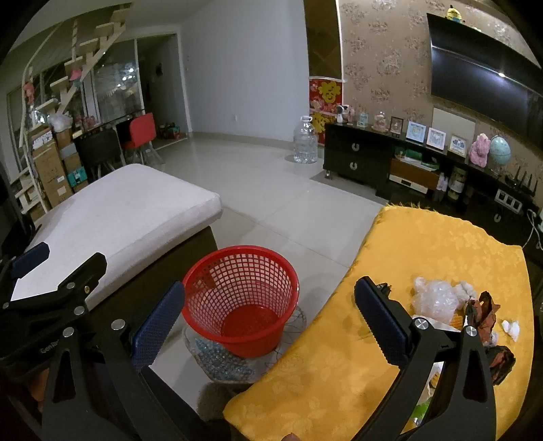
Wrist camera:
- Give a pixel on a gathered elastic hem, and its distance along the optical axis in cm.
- There isn't a gathered elastic hem in this view.
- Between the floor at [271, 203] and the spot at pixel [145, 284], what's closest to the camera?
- Pretty sure it's the spot at pixel [145, 284].
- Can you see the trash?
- Yes.
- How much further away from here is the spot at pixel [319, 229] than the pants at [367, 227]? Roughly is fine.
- I'd need a view that shows the pants, and this one doesn't.
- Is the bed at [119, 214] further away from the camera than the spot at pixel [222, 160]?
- No.
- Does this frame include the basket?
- Yes.
